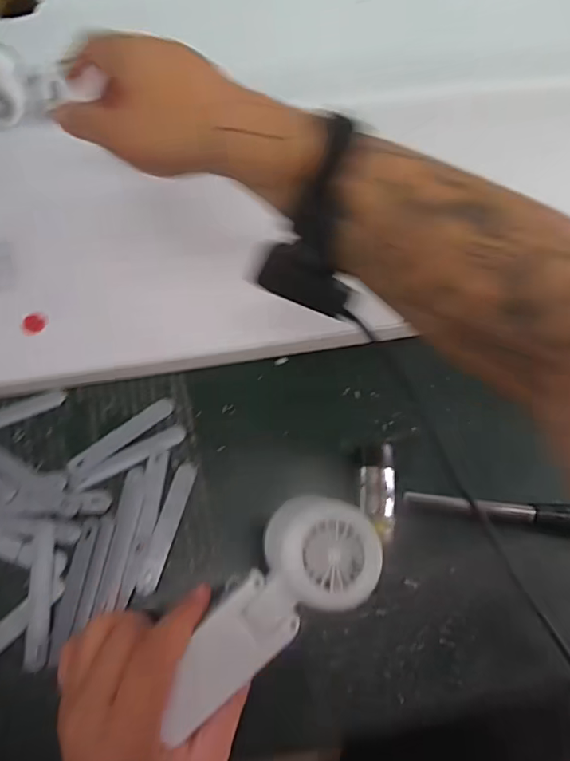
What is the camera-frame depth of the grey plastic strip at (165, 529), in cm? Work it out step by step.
Edges: (189, 463), (142, 595)
Physical span across the line of sight ≈ 10.5 cm
Span in pixels = √((189 - 142)² + (595 - 463)²) = 140 px
Focal length ≈ 500 px
Distance = focal length · physical span / span in pixels = 500 · 10.5 / 140 = 37.5 cm
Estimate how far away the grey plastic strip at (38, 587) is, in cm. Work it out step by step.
Edges: (46, 521), (34, 671)
Physical span across the line of sight ≈ 10.7 cm
Span in pixels = √((46 - 34)² + (671 - 521)²) = 150 px
Distance = focal length · physical span / span in pixels = 500 · 10.7 / 150 = 35.7 cm
